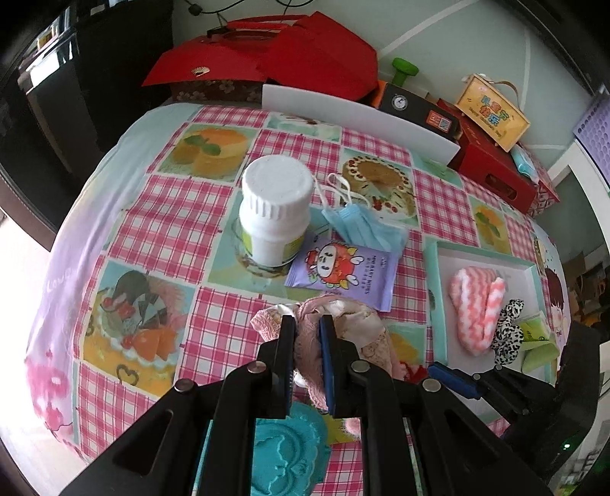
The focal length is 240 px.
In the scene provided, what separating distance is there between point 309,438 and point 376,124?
1.515 feet

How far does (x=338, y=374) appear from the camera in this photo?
3.02 inches

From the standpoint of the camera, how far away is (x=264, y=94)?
0.352 metres

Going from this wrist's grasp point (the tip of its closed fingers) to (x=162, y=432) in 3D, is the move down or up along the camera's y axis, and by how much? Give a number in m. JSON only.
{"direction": "down", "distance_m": 0.017}

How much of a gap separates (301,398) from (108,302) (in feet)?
0.714

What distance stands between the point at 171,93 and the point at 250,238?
1.995 ft

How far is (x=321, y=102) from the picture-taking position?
0.353 m

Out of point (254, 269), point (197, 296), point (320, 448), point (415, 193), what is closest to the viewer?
point (320, 448)

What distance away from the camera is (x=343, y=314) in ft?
0.429

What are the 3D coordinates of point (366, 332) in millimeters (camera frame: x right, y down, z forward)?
(35, 40, 126)

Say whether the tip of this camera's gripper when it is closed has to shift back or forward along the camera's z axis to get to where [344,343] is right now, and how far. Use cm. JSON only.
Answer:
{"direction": "back", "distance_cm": 3.3}

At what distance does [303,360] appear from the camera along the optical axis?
0.108 m

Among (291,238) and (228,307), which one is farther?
(228,307)

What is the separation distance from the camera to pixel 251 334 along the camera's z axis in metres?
0.204

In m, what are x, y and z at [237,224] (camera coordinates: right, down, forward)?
(-0.072, -0.041, 0.246)

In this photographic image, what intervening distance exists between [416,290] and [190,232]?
0.261m

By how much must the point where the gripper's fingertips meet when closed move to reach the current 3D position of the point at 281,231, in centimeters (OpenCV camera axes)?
(-1.7, -5.7, 4.1)

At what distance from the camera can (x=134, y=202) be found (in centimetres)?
22.8

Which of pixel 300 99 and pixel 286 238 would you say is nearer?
pixel 286 238

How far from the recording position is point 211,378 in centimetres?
18.3

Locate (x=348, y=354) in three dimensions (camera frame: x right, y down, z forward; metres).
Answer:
(0.018, 0.038, 0.090)

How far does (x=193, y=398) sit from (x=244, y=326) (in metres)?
0.146

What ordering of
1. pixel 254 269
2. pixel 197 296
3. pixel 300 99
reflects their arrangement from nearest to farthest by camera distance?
pixel 197 296
pixel 254 269
pixel 300 99

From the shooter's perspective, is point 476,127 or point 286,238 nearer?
point 286,238

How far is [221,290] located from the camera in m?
0.216

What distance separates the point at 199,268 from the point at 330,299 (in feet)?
0.485

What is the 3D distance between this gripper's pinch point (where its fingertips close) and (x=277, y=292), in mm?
98
